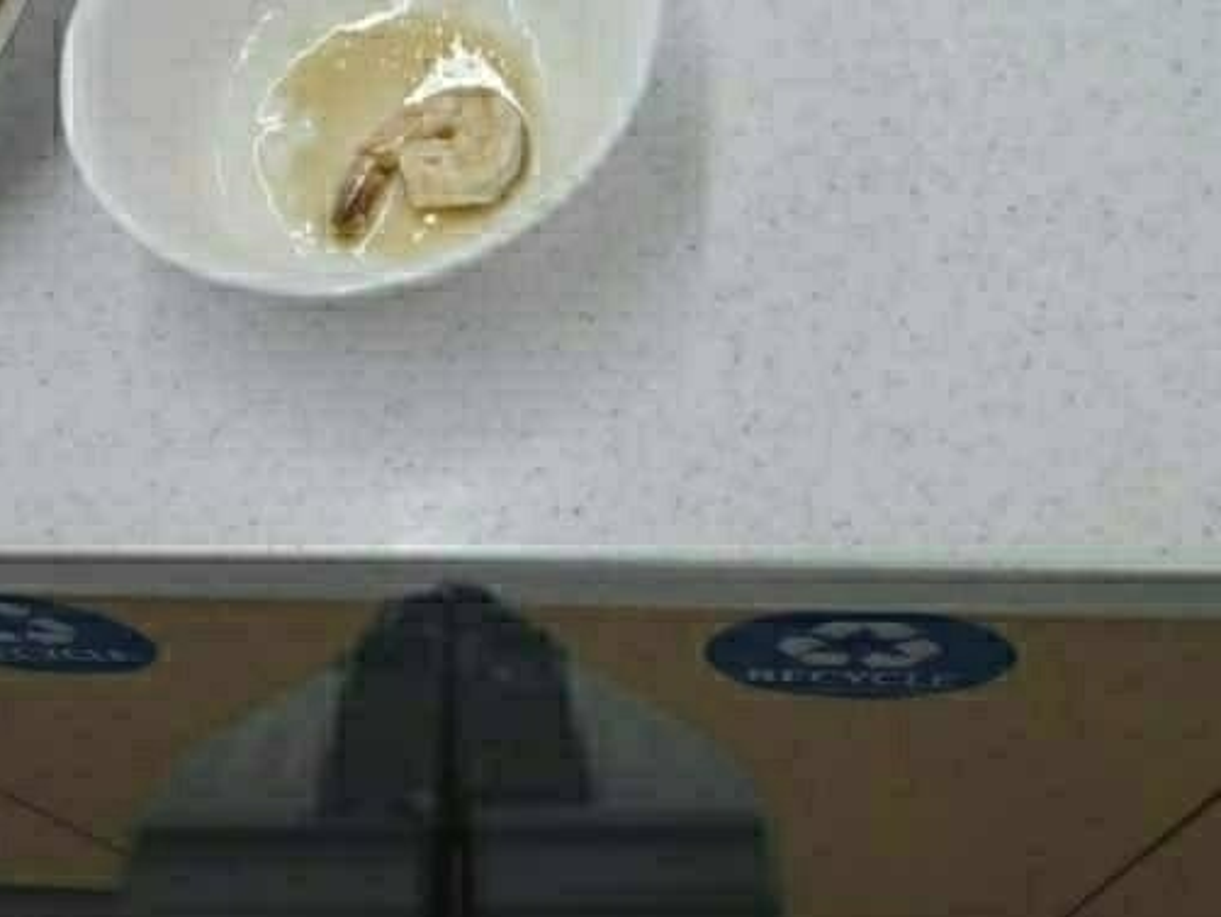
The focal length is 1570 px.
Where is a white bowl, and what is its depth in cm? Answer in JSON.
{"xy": [159, 91], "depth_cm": 40.9}
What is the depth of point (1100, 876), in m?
0.812
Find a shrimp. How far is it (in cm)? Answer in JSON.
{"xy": [456, 144], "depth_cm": 40.5}
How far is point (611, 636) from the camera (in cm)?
44.3
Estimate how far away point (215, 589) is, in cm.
41.5
